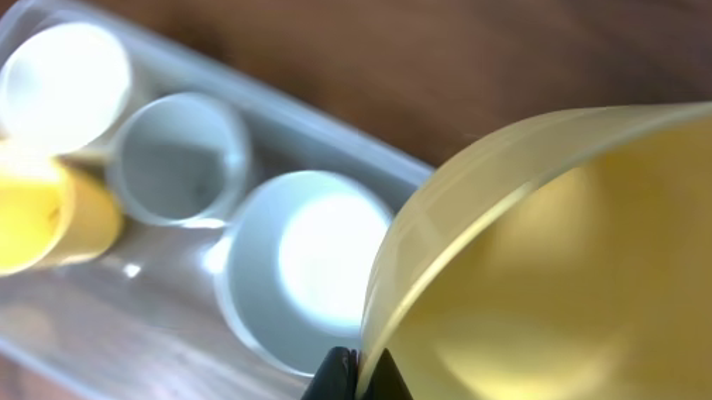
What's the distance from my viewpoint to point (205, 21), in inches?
14.6 inches
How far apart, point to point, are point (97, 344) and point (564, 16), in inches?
17.3 inches
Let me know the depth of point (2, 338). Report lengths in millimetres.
336 millimetres
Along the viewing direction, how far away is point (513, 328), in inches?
5.9 inches
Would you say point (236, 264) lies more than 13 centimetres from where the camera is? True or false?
true
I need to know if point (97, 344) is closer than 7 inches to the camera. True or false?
false
